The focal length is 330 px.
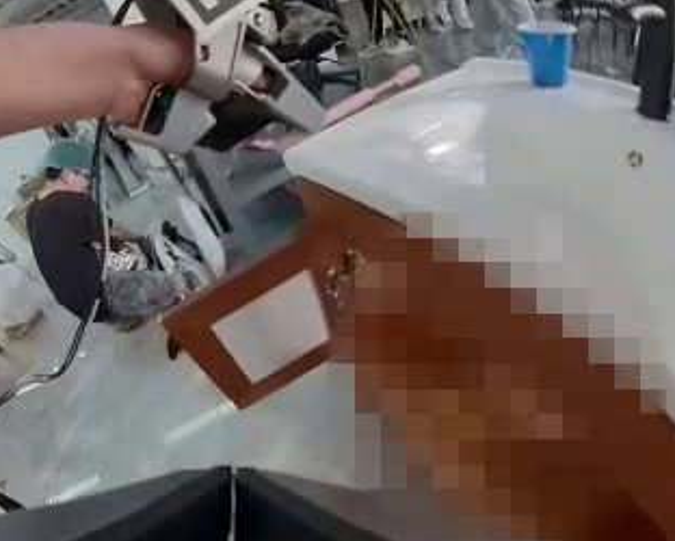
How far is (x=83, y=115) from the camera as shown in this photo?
0.582 ft

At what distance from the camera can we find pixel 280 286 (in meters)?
0.460

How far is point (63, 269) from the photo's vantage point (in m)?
0.964

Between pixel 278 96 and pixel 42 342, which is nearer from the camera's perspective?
pixel 278 96

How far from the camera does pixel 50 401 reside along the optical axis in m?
1.115

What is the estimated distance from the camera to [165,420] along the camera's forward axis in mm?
985

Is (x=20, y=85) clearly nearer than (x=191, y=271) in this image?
Yes

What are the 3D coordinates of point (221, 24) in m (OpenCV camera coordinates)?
(-0.065, -0.165, 0.182)

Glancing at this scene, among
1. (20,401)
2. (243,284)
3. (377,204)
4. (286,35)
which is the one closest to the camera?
(377,204)

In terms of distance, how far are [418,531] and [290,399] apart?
1.001 m

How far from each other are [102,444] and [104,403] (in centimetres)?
20.5

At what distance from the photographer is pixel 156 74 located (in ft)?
0.625

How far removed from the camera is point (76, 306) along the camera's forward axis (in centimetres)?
99.8

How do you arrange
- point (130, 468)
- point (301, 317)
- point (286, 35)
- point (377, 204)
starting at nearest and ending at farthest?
1. point (377, 204)
2. point (301, 317)
3. point (130, 468)
4. point (286, 35)

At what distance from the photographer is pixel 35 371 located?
1.298 metres

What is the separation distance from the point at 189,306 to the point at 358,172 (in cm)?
26.3

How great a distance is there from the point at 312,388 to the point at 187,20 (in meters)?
0.995

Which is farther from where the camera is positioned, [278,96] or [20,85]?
[278,96]

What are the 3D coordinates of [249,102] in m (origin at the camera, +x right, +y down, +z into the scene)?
(-0.066, -0.141, 0.252)

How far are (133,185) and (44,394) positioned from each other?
7.981 ft

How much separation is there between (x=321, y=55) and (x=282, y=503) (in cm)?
274.4

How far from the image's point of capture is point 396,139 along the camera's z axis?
0.367 metres

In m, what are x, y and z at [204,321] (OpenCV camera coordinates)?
(-0.179, 0.069, 0.414)
